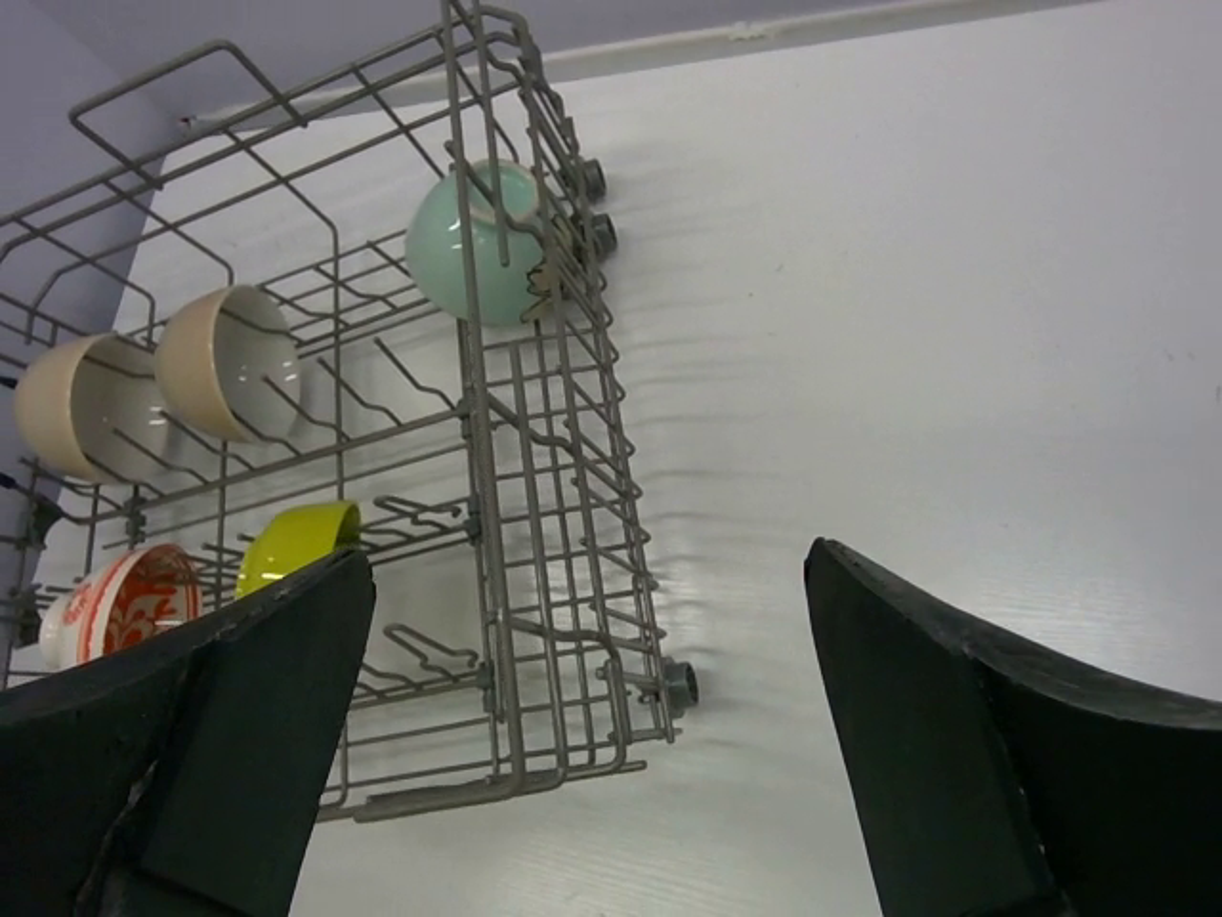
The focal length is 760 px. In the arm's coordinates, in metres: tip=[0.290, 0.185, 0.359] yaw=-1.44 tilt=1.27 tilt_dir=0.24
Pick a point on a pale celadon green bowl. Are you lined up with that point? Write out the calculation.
Pale celadon green bowl: at (510, 287)
Spot straight below the gripper: (792, 692)
Gap right in the image ≈ -0.143 m
Gap up in the image ≈ 0.247 m
Image right, in the arm's axes = (cos(yaw), sin(yaw)) = (cos(-1.44), sin(-1.44)) = (0.130, -0.991)
Image up, in the arm's axes = (-sin(yaw), cos(yaw)) = (0.991, 0.130)
Move = gap right × image right + gap up × image up = -0.143 × (0.130, -0.991) + 0.247 × (0.991, 0.130) = (0.226, 0.174) m
Goal = tip + move = (0.290, 0.185) + (0.226, 0.174) = (0.516, 0.359) m
Distance to move = √(0.226² + 0.174²) = 0.285 m
Lined up (within 0.02 m)? 0.285 ≥ 0.02, so no
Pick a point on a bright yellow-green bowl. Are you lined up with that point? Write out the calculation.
Bright yellow-green bowl: at (302, 533)
Spot straight below the gripper: (792, 692)
Gap right in the image ≈ -0.242 m
Gap up in the image ≈ 0.081 m
Image right, in the arm's axes = (cos(yaw), sin(yaw)) = (cos(-1.44), sin(-1.44)) = (0.130, -0.991)
Image up, in the arm's axes = (-sin(yaw), cos(yaw)) = (0.991, 0.130)
Move = gap right × image right + gap up × image up = -0.242 × (0.130, -0.991) + 0.081 × (0.991, 0.130) = (0.049, 0.250) m
Goal = tip + move = (0.290, 0.185) + (0.049, 0.250) = (0.339, 0.435) m
Distance to move = √(0.049² + 0.250²) = 0.255 m
Lined up (within 0.02 m)? 0.255 ≥ 0.02, so no
